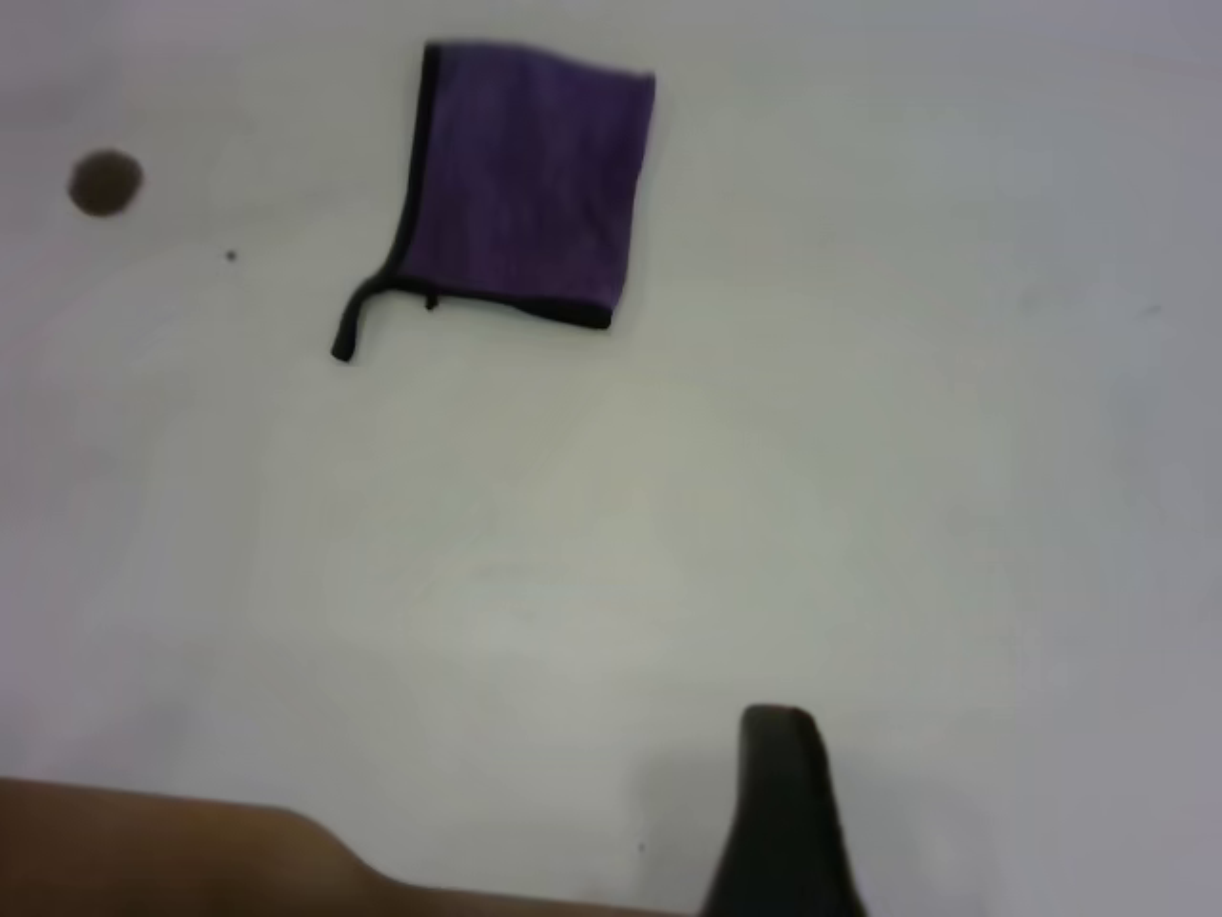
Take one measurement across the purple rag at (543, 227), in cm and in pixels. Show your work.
True span ≈ 10.6 cm
Edge pixels: (406, 198), (628, 246)
Span in pixels = √((628 - 406)² + (246 - 198)²) = 227 px
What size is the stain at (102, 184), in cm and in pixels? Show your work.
True span ≈ 3.5 cm
Edge pixels: (88, 214), (120, 151)
Span in pixels = √((120 - 88)² + (214 - 151)²) = 71 px
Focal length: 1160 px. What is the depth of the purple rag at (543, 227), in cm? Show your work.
Depth = focal length × true span / span in pixels = 1160 × 10.6 / 227 = 54.2 cm
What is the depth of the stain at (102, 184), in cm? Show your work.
Depth = focal length × true span / span in pixels = 1160 × 3.5 / 71 = 57.2 cm
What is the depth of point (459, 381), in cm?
53.2
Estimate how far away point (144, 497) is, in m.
0.52
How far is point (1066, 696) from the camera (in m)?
0.50
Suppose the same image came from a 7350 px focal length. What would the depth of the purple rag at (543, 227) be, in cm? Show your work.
Depth = focal length × true span / span in pixels = 7350 × 10.6 / 227 = 343.2 cm
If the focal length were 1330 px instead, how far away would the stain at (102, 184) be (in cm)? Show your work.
Depth = focal length × true span / span in pixels = 1330 × 3.5 / 71 = 65.6 cm
